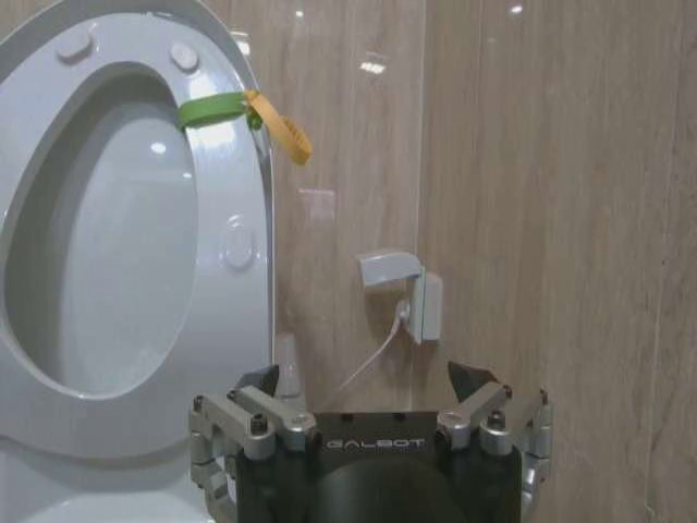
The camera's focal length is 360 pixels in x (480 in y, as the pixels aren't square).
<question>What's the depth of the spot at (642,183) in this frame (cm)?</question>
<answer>Around 31.2 cm.</answer>
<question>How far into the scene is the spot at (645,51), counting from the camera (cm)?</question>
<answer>Around 31.3 cm.</answer>
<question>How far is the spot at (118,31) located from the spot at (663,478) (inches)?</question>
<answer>Around 26.9 in.</answer>
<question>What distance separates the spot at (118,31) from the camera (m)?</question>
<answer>Around 0.455 m.</answer>
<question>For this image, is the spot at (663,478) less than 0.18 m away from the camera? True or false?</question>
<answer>False.</answer>
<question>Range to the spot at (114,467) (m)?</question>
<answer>Around 0.372 m.</answer>
